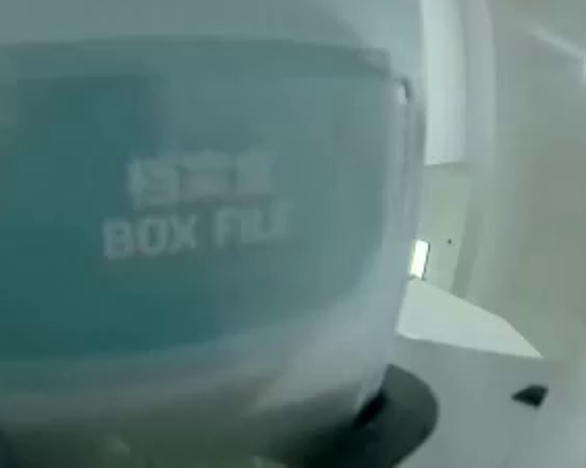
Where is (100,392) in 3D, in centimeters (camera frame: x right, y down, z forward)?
(-3.2, 3.2, 5.0)

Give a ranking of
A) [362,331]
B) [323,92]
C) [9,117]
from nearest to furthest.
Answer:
1. [9,117]
2. [323,92]
3. [362,331]

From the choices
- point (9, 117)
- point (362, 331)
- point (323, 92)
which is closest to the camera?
point (9, 117)

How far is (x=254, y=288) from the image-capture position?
0.06 metres

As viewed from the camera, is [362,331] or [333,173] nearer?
[333,173]

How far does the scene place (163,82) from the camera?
0.120 ft

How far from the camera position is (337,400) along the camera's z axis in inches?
3.58

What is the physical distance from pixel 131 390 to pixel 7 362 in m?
0.02

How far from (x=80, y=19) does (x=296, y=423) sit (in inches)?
3.99

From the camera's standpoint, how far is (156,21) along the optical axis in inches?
1.30

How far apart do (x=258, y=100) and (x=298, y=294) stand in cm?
3.8

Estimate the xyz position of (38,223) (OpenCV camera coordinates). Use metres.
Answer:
(-0.033, 0.000, 0.033)

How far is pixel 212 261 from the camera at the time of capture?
5.2cm

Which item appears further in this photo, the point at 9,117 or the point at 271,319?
the point at 271,319

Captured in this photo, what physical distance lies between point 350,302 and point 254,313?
2.5 cm

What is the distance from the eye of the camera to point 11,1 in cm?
2.0

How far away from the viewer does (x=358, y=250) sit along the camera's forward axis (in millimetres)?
73

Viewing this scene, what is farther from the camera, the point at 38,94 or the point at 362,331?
the point at 362,331

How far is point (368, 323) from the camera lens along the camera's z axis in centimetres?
8.5

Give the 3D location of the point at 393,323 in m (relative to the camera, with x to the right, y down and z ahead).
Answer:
(0.028, 0.024, 0.093)

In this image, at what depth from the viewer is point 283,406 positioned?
80mm

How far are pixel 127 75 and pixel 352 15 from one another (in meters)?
0.04

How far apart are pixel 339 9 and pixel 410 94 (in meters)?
0.03
